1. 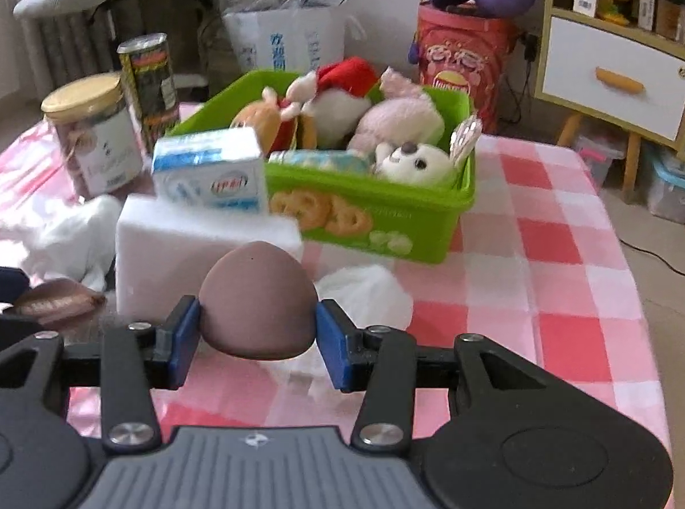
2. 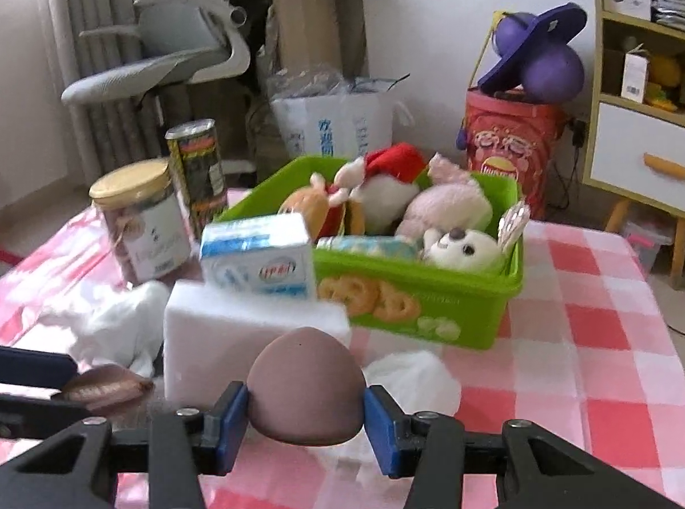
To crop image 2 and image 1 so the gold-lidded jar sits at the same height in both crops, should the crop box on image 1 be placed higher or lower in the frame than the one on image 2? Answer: Higher.
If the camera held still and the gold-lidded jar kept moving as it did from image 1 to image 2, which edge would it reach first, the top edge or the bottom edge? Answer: The bottom edge.
